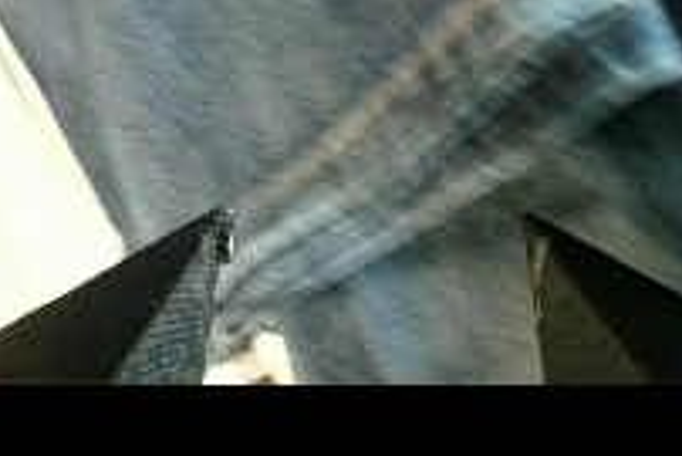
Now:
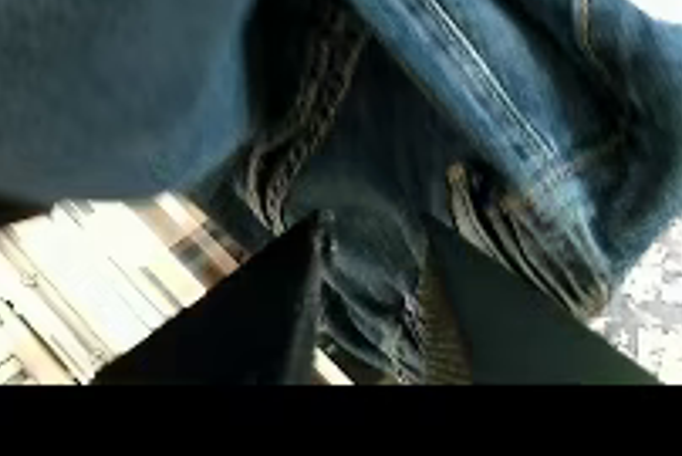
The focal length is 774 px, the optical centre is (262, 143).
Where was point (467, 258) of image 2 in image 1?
on the gripper
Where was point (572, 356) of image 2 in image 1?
on the gripper
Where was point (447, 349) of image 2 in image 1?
on the gripper
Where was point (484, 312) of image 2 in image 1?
on the gripper
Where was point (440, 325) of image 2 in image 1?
on the gripper
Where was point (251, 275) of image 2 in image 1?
on the gripper
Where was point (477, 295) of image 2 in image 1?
on the gripper
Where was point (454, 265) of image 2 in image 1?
on the gripper
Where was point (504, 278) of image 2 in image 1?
on the gripper
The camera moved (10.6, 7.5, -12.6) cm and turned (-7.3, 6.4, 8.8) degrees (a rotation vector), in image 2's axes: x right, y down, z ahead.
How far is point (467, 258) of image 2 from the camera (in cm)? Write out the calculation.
In image 1: it moves with the camera, so can't triangulate
Depth: about 13.7 cm
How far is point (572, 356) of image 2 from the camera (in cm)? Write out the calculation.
In image 1: it moves with the camera, so can't triangulate
Depth: about 10.2 cm
